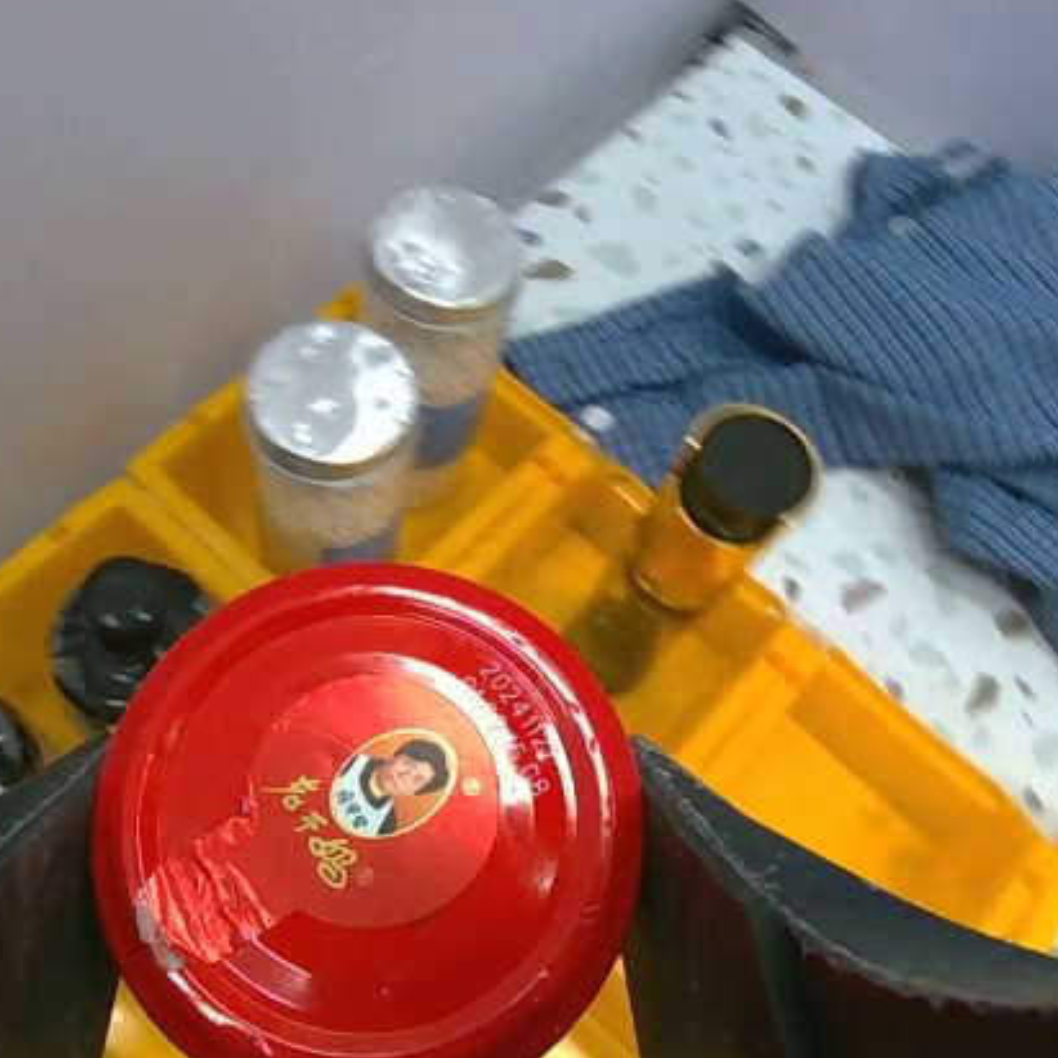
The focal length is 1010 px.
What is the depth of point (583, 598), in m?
0.476
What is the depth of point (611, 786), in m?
0.118
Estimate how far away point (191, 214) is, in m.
0.407
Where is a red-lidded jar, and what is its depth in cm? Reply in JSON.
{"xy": [371, 809], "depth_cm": 11.3}
